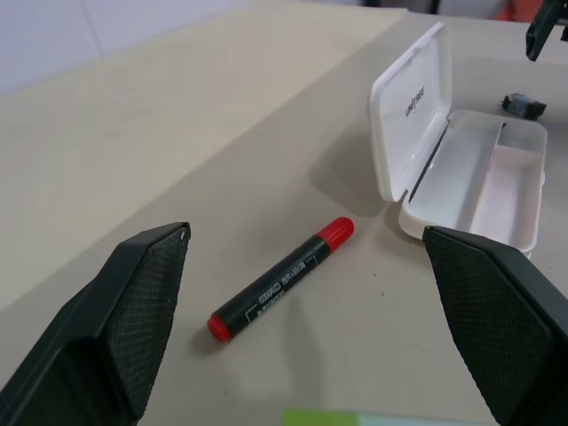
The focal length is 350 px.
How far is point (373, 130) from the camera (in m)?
0.224
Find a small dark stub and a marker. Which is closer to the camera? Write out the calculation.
Small dark stub: at (524, 106), depth ≈ 35.3 cm
Marker: at (282, 278), depth ≈ 20.7 cm
Comparison: 20.7 < 35.3
Closer to the camera: marker
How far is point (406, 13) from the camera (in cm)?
72.1
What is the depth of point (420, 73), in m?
0.267
